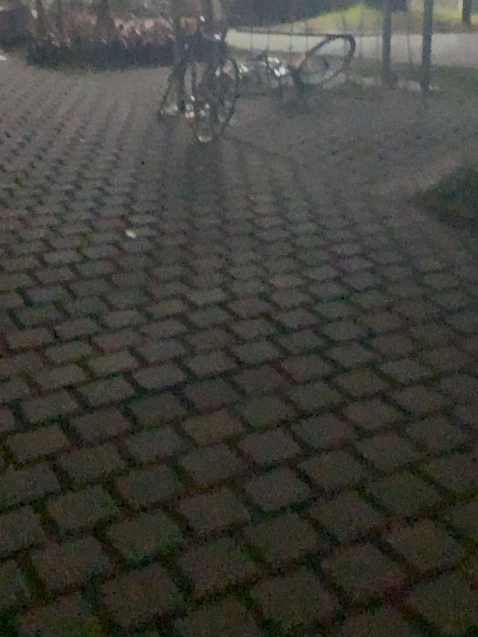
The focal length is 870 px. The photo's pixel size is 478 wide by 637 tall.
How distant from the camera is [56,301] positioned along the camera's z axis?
12.5 feet

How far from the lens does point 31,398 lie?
3.01 meters

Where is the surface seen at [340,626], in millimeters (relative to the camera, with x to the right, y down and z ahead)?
(231, 692, 1999)

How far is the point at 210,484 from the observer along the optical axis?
2.53 metres

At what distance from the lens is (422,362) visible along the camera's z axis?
128 inches

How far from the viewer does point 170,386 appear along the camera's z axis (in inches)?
121

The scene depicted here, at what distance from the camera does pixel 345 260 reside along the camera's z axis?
4218 millimetres

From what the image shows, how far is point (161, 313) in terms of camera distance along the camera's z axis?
3666 mm

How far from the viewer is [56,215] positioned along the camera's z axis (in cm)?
485

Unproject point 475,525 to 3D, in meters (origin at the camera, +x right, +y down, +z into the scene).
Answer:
(0.63, 0.55, 2.34)

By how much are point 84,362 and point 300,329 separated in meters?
0.86

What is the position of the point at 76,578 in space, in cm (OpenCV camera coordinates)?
(-39, 62, 217)

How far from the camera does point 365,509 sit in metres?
2.41

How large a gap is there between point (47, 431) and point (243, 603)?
39.2 inches
